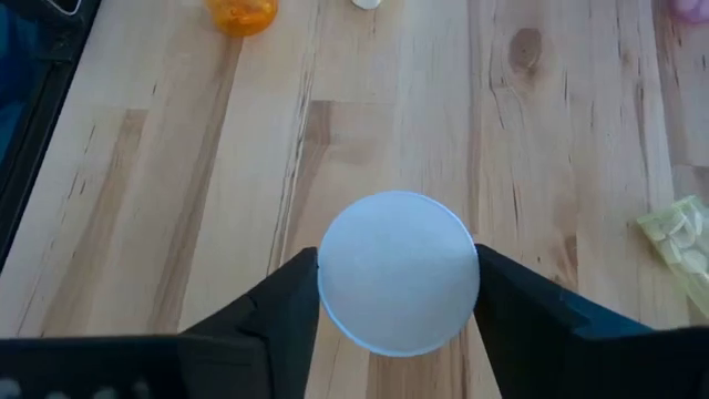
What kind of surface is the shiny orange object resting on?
A light wooden surface
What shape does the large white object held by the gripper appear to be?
It appears round, like a disc.
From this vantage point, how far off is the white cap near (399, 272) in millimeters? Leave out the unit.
94
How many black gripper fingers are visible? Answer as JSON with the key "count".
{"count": 2}
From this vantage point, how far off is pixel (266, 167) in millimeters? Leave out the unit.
182
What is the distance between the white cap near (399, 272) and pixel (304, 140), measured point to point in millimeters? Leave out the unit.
110
